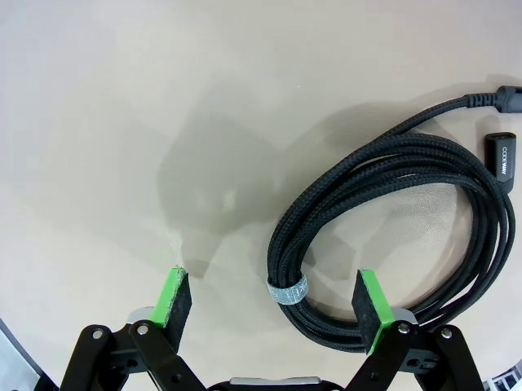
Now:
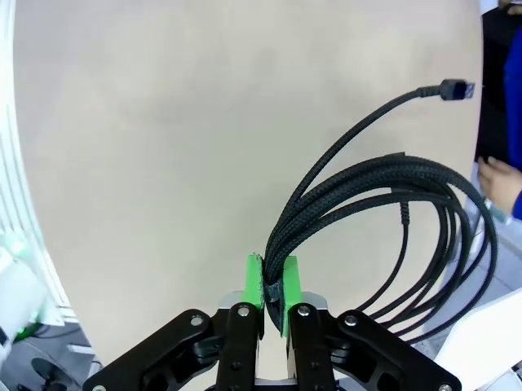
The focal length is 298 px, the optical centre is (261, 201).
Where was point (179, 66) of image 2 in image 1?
out of view
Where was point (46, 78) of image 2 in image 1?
out of view
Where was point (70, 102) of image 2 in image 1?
out of view
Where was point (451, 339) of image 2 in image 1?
out of view
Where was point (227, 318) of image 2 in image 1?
on the gripper
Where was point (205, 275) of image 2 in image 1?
[121, 170]
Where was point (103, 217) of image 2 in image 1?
out of view
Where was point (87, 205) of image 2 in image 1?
out of view
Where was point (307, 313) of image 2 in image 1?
on the gripper
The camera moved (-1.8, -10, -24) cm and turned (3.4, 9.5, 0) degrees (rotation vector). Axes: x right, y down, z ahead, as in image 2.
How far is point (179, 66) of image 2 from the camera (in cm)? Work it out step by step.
Match in image 1: out of view, so can't triangulate
Depth: about 26.5 cm
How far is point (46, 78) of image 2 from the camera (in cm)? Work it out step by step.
Match in image 1: out of view, so can't triangulate
Depth: about 24.4 cm
